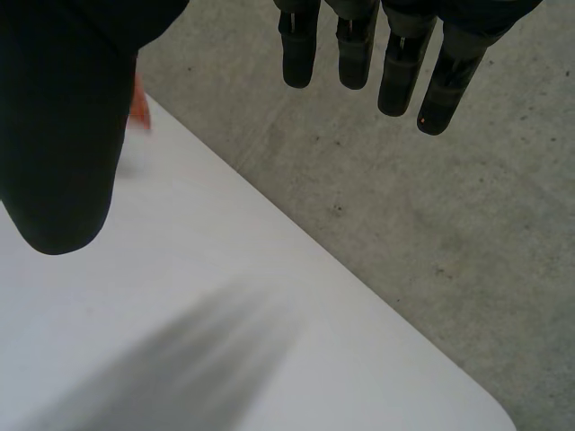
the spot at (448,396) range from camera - 19.6 in.
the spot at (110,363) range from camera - 9.5 in.
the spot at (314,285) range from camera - 20.4 in.
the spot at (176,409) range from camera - 9.6 in.
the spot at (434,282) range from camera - 24.0 in.
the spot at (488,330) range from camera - 23.1 in.
